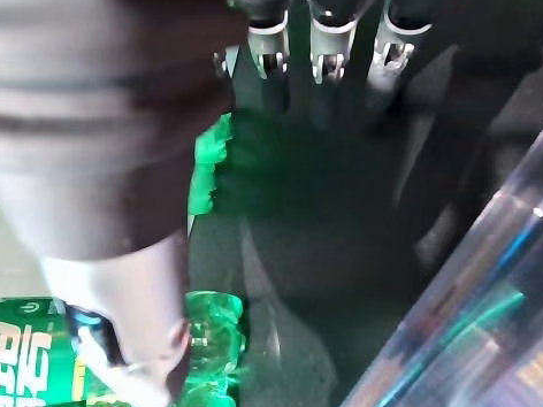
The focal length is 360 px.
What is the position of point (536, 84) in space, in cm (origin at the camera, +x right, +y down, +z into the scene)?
(7.5, -3.4, 10.2)

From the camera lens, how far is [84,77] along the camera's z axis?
46 mm

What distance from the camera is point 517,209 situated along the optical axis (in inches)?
3.67

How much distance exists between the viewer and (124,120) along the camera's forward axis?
0.051 metres

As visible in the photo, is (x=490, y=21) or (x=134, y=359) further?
(x=490, y=21)

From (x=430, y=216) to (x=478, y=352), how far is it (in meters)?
0.046

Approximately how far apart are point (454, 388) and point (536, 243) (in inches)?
2.01

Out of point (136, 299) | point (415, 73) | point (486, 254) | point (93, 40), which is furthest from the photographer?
point (415, 73)

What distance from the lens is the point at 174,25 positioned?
0.157ft

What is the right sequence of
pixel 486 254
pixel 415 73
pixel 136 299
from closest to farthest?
pixel 136 299, pixel 486 254, pixel 415 73

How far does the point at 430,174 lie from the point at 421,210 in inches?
0.54

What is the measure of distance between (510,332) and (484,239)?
24 mm

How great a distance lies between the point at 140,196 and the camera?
0.199 feet

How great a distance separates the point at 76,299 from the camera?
70mm

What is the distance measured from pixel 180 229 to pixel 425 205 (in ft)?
0.312

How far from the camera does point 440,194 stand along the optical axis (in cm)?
12.6

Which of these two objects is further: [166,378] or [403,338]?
[403,338]

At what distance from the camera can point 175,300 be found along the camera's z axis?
3.09 inches

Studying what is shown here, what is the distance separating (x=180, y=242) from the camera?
0.074 m

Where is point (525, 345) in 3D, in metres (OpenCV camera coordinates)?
(0.064, 0.036, 0.092)

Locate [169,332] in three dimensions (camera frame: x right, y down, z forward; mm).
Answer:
(-22, 29, 81)

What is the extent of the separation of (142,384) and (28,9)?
0.077 m
